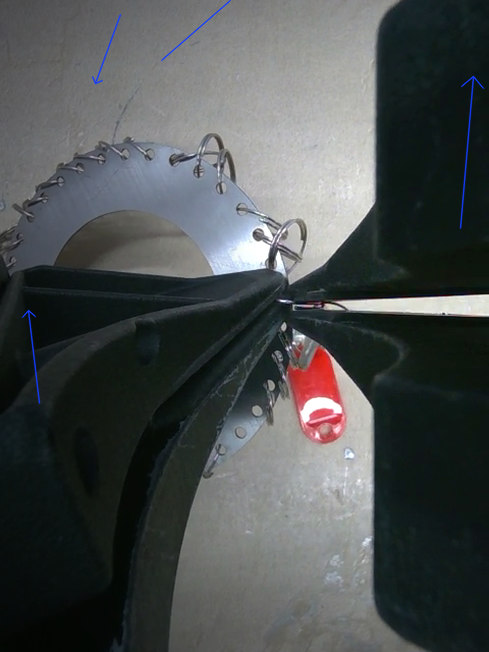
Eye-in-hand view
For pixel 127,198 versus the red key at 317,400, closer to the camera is pixel 127,198.
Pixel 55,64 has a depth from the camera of 22cm.
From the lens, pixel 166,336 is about 9cm away.
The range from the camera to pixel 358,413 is 22cm.
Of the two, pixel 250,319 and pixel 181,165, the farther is pixel 181,165.
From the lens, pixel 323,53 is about 23cm away.
